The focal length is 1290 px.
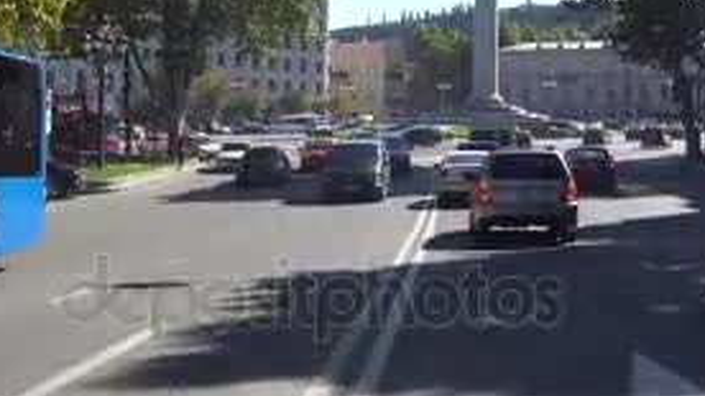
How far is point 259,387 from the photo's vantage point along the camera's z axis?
330 inches

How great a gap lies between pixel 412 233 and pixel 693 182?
78.1 feet

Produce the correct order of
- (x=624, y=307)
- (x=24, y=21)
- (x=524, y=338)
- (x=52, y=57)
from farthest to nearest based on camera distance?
(x=52, y=57)
(x=24, y=21)
(x=624, y=307)
(x=524, y=338)

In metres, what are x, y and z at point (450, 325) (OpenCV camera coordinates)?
(0.84, 1.09, 11.12)

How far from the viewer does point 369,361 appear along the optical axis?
936 centimetres

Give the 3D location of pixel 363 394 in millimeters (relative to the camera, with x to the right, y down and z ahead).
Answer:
(70, 1233, 8159)

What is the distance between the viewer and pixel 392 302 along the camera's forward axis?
41.6 ft

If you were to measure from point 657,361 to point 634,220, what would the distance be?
16481 mm

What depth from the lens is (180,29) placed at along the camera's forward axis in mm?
52471

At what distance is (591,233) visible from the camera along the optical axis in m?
22.3

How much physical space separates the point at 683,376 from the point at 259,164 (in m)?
31.7

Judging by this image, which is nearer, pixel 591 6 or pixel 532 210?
pixel 532 210

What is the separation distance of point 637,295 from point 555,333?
10.2 ft

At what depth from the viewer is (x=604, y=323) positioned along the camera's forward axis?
11.5m

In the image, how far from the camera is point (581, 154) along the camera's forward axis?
122 ft

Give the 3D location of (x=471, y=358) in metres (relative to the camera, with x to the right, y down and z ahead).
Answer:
(0.87, 1.17, 9.51)

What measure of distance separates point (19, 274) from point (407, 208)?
597 inches

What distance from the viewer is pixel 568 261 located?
56.3ft

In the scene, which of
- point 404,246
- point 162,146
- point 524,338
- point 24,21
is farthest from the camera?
point 162,146

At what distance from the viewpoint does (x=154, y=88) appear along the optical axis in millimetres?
63657

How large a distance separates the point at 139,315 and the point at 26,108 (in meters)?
5.42

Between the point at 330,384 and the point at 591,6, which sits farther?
the point at 591,6

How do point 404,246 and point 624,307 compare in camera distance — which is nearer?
point 624,307
